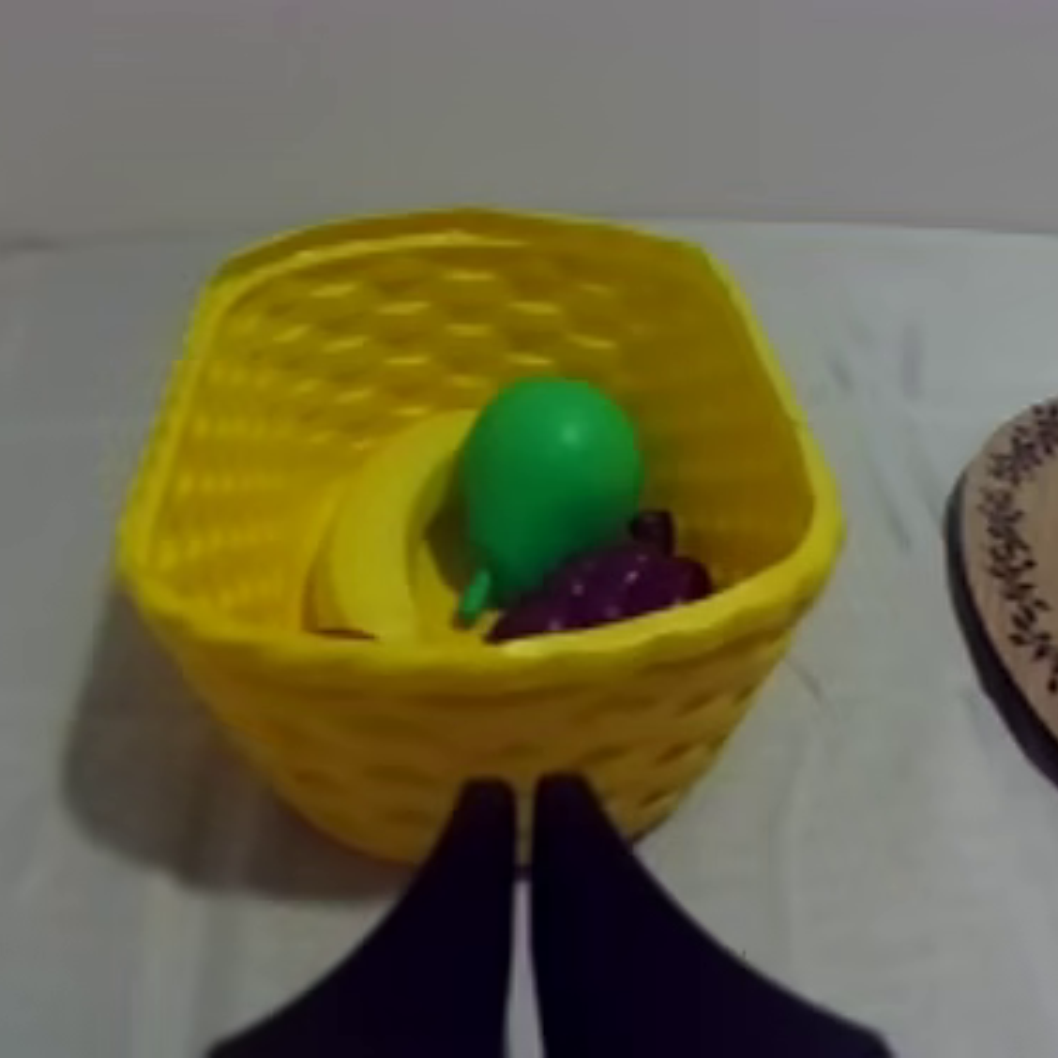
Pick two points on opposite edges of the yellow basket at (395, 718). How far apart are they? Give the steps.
True size ~ 17.7 cm
Opposite edges: (116, 570), (835, 489)
Apparent size = sqrt((835 - 116)**2 + (570 - 489)**2) = 724 px
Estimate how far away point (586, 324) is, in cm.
40.8
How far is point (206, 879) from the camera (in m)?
0.302
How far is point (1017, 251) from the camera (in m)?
0.604
